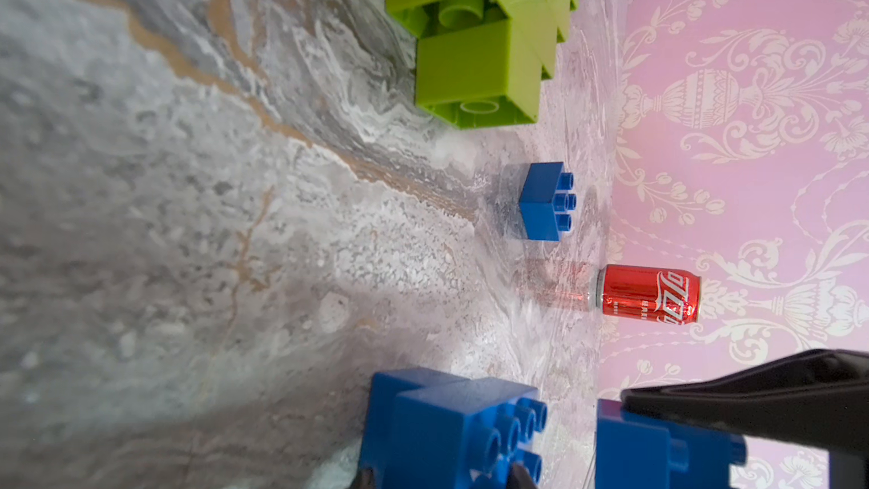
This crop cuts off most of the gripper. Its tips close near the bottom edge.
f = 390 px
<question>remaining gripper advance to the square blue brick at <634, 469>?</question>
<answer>The square blue brick at <634, 469>: 1.4 cm.</answer>
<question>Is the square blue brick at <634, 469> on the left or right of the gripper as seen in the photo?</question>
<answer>Confirmed: right.</answer>
